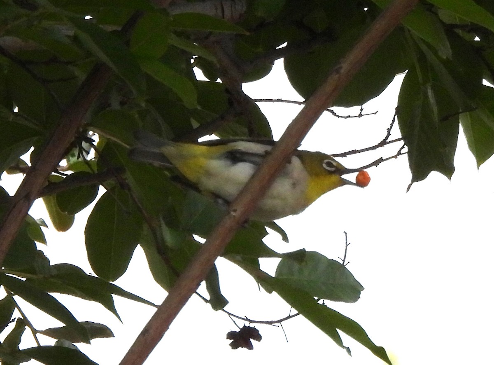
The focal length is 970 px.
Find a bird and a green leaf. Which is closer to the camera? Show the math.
Bird: pixel (237, 169), depth ~ 45.2 cm
Green leaf: pixel (429, 116), depth ~ 40.9 cm
Comparison: 40.9 < 45.2
Answer: green leaf
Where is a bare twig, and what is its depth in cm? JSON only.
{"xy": [304, 103], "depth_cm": 44.3}
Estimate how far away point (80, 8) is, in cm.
34.4
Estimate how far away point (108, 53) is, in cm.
33.3
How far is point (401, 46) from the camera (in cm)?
45.4
